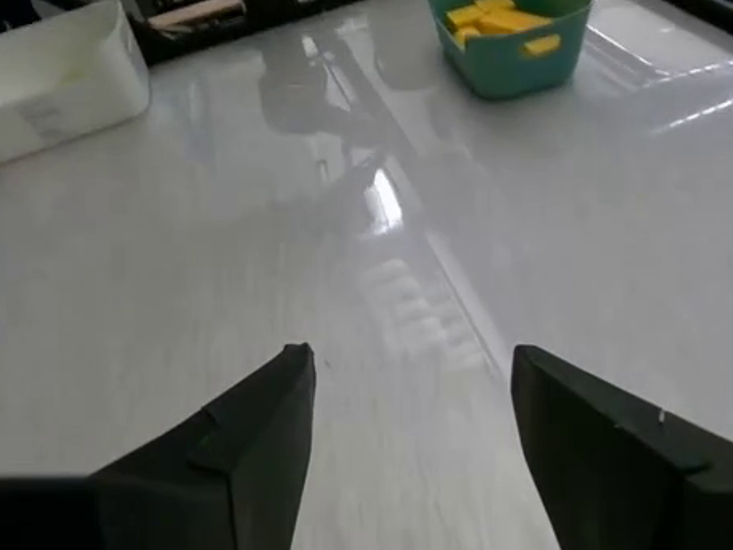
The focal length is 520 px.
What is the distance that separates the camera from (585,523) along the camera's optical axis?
7.9 cm

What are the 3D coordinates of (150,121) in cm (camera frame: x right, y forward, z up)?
(-22.6, 54.4, 16.1)

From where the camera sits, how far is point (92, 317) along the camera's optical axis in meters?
0.358

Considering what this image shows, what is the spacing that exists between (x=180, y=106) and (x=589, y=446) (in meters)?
0.567

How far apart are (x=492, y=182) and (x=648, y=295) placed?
13.2cm

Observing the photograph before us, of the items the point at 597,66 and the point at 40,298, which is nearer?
the point at 40,298

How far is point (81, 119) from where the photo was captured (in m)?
0.540

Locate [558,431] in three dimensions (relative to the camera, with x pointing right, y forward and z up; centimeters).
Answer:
(3.2, 8.7, -2.6)

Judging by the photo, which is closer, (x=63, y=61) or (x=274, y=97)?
(x=274, y=97)

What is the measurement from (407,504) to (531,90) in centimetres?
34.5

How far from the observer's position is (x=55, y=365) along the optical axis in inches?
13.16

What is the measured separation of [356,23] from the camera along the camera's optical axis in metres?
0.604

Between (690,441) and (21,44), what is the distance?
74.4cm

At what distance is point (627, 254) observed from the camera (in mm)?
302

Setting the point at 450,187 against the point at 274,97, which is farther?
the point at 274,97

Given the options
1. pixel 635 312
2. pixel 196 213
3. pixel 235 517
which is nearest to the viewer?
pixel 235 517

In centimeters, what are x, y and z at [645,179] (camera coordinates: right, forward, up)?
(18.3, 34.0, 6.3)

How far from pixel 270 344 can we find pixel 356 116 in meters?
0.244

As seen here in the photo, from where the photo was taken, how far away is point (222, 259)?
372 mm

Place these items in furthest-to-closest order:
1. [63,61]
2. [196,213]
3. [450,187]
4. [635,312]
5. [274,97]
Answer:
[63,61] > [274,97] > [196,213] > [450,187] > [635,312]

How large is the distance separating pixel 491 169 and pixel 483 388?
0.178 metres

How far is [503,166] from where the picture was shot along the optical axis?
0.378 m

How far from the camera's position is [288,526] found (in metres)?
0.082
